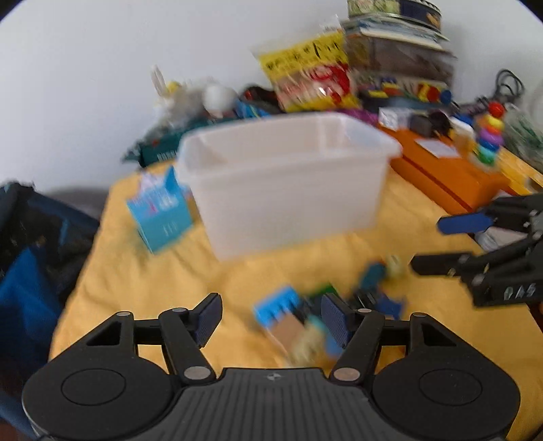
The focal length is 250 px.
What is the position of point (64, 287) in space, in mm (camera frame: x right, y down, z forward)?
(-643, 144, 585)

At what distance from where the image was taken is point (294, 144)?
414 mm

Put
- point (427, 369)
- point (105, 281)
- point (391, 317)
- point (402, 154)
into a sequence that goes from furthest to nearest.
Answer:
point (402, 154), point (105, 281), point (391, 317), point (427, 369)

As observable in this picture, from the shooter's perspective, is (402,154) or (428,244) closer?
(428,244)

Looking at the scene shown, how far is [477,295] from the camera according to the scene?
0.118 metres

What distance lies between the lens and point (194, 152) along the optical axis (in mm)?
347

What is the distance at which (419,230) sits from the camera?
1.156 feet

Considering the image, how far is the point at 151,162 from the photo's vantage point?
1.927 feet

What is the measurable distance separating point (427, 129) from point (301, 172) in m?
0.365

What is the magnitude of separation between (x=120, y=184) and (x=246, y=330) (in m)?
0.458

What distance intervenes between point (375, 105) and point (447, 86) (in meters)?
0.255

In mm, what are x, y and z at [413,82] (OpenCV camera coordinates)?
(388, -436, 511)

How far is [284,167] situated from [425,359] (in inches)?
8.94

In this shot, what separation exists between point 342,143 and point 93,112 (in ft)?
2.545

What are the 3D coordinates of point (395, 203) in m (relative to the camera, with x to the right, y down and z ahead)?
(0.222, -0.069, 0.412)

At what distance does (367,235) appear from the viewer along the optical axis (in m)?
0.362

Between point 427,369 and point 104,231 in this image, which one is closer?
point 427,369

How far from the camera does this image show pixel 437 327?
76mm

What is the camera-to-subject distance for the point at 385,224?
37.6 cm

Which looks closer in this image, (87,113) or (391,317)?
(391,317)

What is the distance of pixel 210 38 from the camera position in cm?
55.1

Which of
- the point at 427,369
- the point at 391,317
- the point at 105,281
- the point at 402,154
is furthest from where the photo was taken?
the point at 402,154

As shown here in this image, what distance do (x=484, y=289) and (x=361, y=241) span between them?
24.4cm
